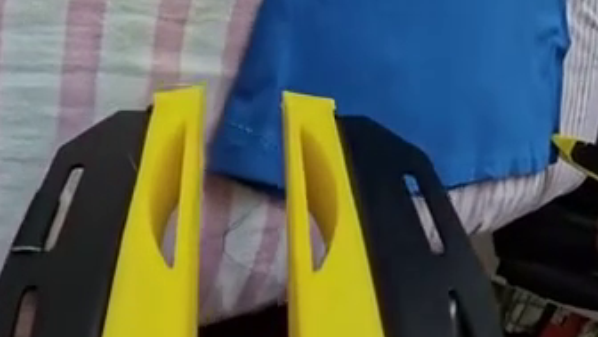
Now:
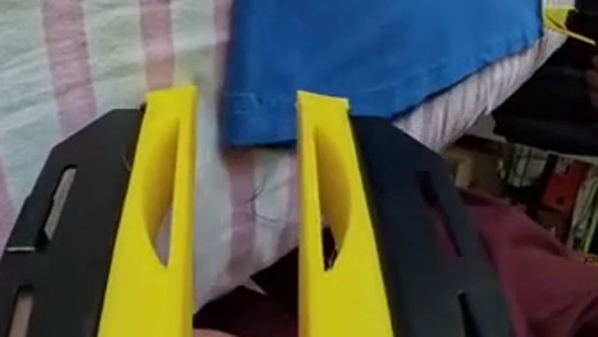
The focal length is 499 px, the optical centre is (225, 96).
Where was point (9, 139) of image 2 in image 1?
[11, 95]
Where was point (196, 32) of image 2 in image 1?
[204, 59]
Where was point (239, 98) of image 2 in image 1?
[237, 129]
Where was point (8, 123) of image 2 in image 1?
[13, 80]
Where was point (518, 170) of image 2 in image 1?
[514, 315]
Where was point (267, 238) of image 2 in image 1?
[231, 281]
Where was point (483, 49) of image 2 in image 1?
[486, 161]
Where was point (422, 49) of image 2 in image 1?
[423, 143]
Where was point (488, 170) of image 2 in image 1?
hidden
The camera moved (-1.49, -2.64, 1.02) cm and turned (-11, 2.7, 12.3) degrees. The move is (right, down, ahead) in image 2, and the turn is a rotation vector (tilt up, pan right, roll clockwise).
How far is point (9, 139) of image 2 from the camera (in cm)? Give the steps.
In image 1: (11, 95)
Lens distortion: too large to triangulate
Depth ≈ 14.1 cm
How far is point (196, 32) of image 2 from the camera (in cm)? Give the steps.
In image 1: (204, 59)
Lens distortion: small
With the camera's turn undone = (204, 59) rotated by (11, -2.7, -12.3) degrees = (161, -31)
Disparity in y = -31 - 32 = -63 px
Pixels from centre = -31 - 96 = -127 px
Depth = (focal length · move down - pixels from centre · move ahead) / disparity = (499 · (-2.64) - (-127) · 1.02) / (-63) = (-1317.36 - (-129.54)) / (-63) = -1187.82 / (-63) = 18.9 cm
